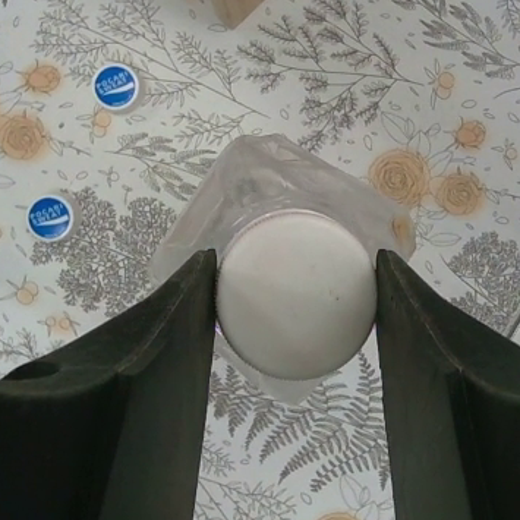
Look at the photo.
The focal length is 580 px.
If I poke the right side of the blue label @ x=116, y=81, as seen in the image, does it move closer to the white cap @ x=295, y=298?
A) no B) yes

A

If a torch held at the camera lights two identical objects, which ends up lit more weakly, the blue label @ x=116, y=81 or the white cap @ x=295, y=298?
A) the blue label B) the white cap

A

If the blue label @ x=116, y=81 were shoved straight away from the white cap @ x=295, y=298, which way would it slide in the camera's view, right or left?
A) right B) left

B

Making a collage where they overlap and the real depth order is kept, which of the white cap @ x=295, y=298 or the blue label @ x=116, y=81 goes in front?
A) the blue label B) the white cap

B

